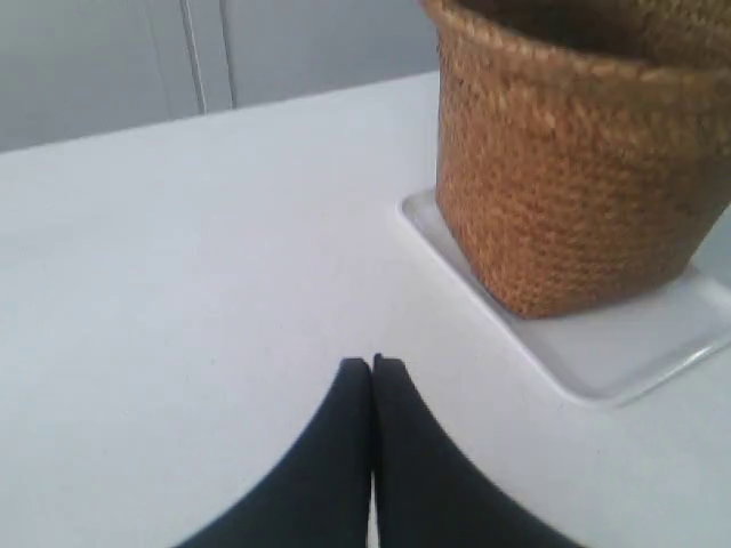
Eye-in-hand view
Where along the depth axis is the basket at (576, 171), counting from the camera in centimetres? In camera coordinates, the basket at (576, 171) has a depth of 32 cm.
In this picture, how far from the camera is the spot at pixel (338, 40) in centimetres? Measured from the camera, the spot at pixel (338, 40) is 105 cm away.
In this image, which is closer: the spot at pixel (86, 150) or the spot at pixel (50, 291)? The nearer to the camera, of the spot at pixel (86, 150) and the spot at pixel (50, 291), is the spot at pixel (50, 291).
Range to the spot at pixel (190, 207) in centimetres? In camera coordinates, the spot at pixel (190, 207) has a depth of 53 cm.
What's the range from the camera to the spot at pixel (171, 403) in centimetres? Seen from the camera, the spot at pixel (171, 403) lies at a depth of 37 cm.
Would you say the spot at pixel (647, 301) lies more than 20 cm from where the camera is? yes
